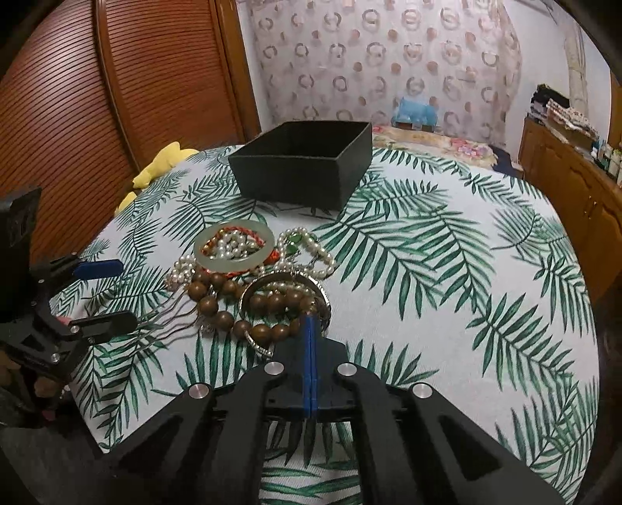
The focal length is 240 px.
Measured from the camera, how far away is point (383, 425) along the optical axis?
0.052 m

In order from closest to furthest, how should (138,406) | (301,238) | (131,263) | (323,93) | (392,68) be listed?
(138,406)
(301,238)
(131,263)
(392,68)
(323,93)

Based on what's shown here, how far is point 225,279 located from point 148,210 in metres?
0.262

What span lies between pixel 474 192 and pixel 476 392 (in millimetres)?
223

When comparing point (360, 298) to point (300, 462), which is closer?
point (300, 462)

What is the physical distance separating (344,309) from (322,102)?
7.271ft

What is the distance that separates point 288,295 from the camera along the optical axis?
150 mm

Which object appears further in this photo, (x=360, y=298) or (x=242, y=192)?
(x=242, y=192)

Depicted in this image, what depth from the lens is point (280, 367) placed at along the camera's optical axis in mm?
78

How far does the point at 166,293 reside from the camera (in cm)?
19.0

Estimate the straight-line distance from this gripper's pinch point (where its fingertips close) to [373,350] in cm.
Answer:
4.1

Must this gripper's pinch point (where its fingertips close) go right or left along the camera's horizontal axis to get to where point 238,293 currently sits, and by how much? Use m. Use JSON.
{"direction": "left", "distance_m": 0.052}

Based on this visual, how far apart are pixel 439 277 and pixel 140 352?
0.245m

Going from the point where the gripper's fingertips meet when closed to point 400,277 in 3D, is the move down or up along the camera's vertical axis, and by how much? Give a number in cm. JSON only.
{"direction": "up", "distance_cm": 2.5}

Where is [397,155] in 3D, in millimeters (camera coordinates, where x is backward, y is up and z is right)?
(-306, 154, 126)

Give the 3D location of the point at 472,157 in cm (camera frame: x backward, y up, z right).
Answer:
(-91.9, 52.8, 82.1)

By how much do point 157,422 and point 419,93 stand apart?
2190 mm

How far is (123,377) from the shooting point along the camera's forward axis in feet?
0.443

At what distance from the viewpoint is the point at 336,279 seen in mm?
175

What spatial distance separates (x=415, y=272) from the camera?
0.168 meters

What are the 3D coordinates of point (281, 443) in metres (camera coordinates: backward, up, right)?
(-0.104, -0.100, -0.015)

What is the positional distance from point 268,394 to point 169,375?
11.6 cm

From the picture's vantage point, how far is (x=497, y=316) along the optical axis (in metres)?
0.128

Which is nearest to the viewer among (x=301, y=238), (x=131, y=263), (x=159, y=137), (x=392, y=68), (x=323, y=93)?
(x=301, y=238)

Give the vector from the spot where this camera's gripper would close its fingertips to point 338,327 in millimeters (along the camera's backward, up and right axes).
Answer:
(-20, -5, 17)

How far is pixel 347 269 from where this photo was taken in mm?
180

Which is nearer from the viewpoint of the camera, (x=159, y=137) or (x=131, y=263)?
(x=131, y=263)
